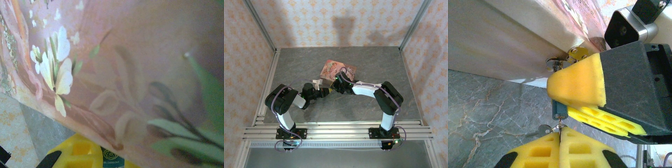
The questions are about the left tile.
The spot at <35, 23> — depth in mm? Return JSON.
Answer: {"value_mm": 71}
Give the 3D distance separating the floral box lid seen at <133, 70> and the spot at <55, 33>. Answer in mm. Return JSON.
Answer: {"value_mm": 42}
How much more depth does the spot at <78, 127> have than the floral box lid seen at <133, 70> in mm? Return JSON.
Answer: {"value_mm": 22}
Report the depth value at the spot at <153, 115>. Answer in mm. Return JSON.
Answer: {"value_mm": 46}
distance from camera to the spot at <184, 20> in mm? Return JSON.
Answer: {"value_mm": 37}
From this vantage point, how far off is the spot at <95, 42> in mm? Return JSON.
Answer: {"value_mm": 52}
distance camera the spot at <145, 121>
Answer in mm. Return JSON.
Answer: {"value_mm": 47}
